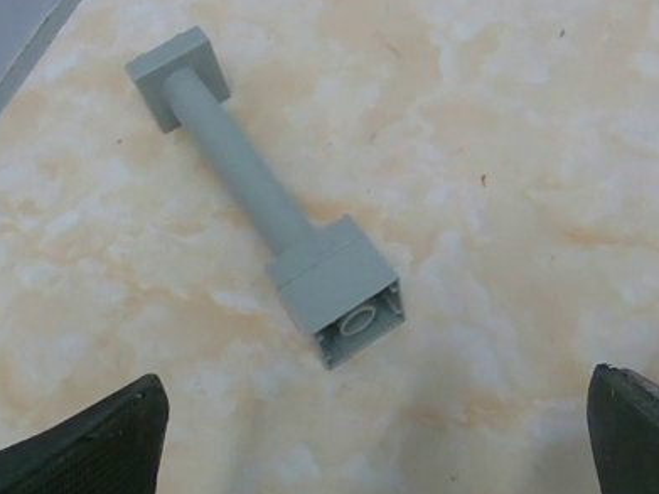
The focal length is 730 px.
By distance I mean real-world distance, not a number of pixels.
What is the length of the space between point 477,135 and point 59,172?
165mm

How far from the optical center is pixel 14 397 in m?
0.252

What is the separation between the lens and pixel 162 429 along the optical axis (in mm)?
139

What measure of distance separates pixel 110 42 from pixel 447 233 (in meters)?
0.177

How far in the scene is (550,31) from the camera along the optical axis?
29.8 cm

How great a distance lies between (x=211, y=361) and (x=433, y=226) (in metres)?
0.090

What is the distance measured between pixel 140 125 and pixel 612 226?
0.188 m

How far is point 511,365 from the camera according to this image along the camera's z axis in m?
0.229

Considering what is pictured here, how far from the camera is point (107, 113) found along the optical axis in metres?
0.310

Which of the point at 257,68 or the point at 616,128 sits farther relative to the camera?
the point at 257,68

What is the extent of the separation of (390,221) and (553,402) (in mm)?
86

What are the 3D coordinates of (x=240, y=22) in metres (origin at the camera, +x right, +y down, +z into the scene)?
(-0.038, -0.097, 0.326)

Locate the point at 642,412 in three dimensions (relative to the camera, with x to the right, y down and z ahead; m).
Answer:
(0.054, 0.028, 0.120)

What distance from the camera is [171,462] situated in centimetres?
23.1

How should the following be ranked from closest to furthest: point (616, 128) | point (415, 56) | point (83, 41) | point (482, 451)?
point (482, 451) < point (616, 128) < point (415, 56) < point (83, 41)

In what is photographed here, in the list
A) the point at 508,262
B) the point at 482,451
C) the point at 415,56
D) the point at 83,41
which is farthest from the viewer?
the point at 83,41

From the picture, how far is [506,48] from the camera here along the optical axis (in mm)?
296

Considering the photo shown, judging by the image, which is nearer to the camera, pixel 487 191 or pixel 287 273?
pixel 287 273

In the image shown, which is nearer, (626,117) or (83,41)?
(626,117)

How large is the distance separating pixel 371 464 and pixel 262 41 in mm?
187

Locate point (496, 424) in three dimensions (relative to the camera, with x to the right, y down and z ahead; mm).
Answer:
(52, 55, 220)

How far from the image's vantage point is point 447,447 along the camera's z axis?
21.9 centimetres

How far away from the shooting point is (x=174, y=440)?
0.234 metres
